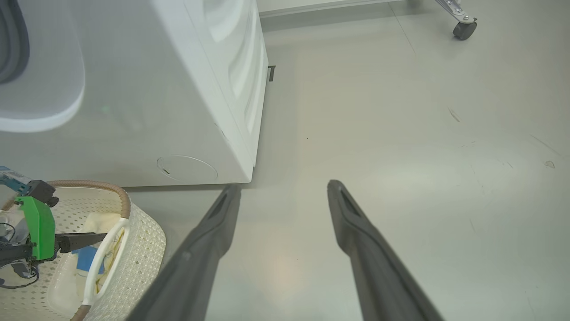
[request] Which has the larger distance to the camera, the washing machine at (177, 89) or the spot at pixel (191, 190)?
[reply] spot at pixel (191, 190)
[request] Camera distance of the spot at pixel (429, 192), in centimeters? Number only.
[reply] 40.1
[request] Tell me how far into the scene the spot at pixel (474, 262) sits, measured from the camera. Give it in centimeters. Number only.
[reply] 33.0
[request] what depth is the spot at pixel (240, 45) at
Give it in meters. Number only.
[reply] 0.391
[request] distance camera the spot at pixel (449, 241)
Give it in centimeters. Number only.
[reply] 35.2
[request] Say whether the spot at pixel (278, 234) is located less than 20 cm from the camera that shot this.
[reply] No
